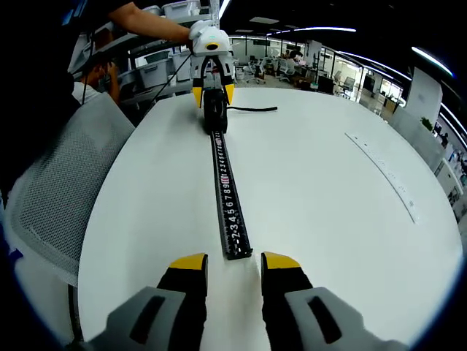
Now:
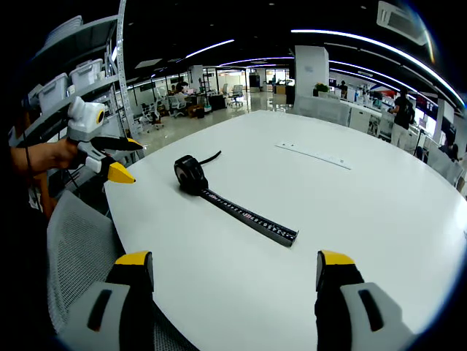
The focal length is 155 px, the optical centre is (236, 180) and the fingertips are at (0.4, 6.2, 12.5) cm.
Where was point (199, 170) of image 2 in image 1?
[221, 107]
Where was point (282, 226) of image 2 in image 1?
[244, 224]
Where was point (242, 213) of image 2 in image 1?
[224, 173]
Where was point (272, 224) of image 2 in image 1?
[238, 211]
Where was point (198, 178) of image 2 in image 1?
[218, 113]
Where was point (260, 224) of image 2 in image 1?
[224, 200]
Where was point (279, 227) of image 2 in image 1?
[240, 221]
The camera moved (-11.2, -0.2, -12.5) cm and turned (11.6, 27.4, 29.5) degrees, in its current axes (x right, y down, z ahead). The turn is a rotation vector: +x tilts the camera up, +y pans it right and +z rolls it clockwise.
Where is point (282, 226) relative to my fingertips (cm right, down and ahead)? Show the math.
In image 1: (244, 224)
Lens distortion: small
With the camera's turn undone = (244, 224) rotated by (-11.6, -27.4, -29.5) degrees = (201, 272)
Disparity in x = 201 − 282 = -81 px
Pixels from centre = 201 − 236 = -35 px
Depth = (focal length × move right − pixels from centre × move ahead) ÷ disparity = (155 × (-11.2) − (-35) × (-12.5)) ÷ (-81) = (-1736 − 437.5) ÷ (-81) = -2173.5 ÷ (-81) = 26.8 cm
Right of the camera ≈ 8.4 cm
Down from the camera ≈ 8.5 cm
From the fingertips = (right, down, depth) − fingertips = (8.4, 8.5, 26.8) − (0.4, 6.2, 12.5) = (8.0, 2.3, 14.3) cm
Would the fingertips close on that exact spot? no
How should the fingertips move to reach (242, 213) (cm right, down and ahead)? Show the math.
In image 1: (224, 173)
Lens distortion: small
With the camera's turn undone = (224, 173) rotated by (-11.6, -27.4, -29.5) degrees = (149, 235)
Disparity in x = 149 − 242 = -93 px
Pixels from centre = 149 − 236 = -87 px
Depth = (focal length × move right − pixels from centre × move ahead) ÷ disparity = (155 × (-11.2) − (-87) × (-12.5)) ÷ (-93) = (-1736 − 1087.5) ÷ (-93) = -2823.5 ÷ (-93) = 30.4 cm
Right of the camera = (x − centre x) × depth ÷ focal length = (242 − 236) × 30.4 ÷ 155 = 1.2 cm
Down from the camera = (y − centre y) × depth ÷ focal length = (213 − 180) × 30.4 ÷ 155 = 6.5 cm
From the fingertips = (right, down, depth) − fingertips = (1.2, 6.5, 30.4) − (0.4, 6.2, 12.5) = (0.8, 0.3, 17.9) cm
Would the fingertips close on that exact spot? no
